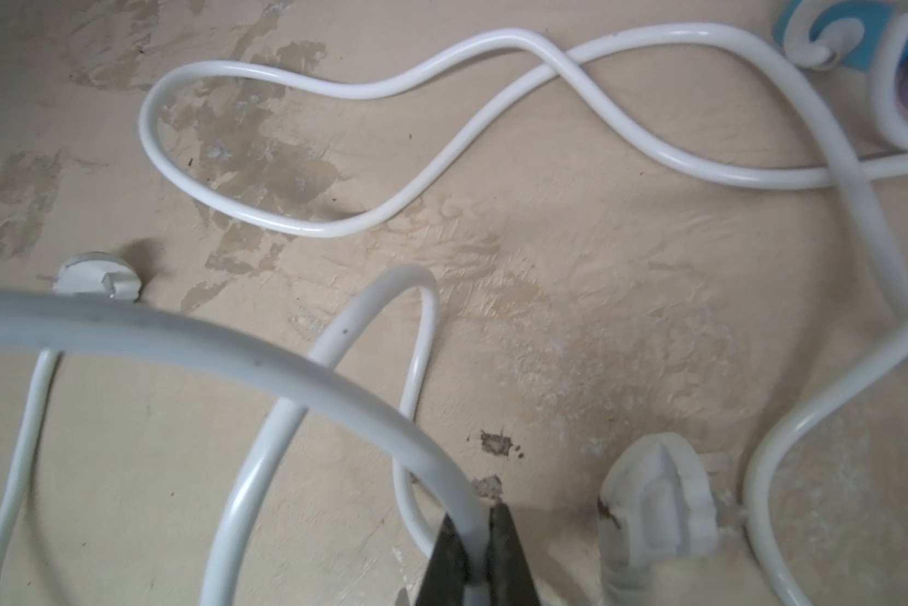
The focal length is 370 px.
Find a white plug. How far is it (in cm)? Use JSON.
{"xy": [660, 510], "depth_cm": 11.3}
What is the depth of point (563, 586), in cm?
13.8
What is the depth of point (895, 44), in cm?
12.1
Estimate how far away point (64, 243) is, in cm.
24.9
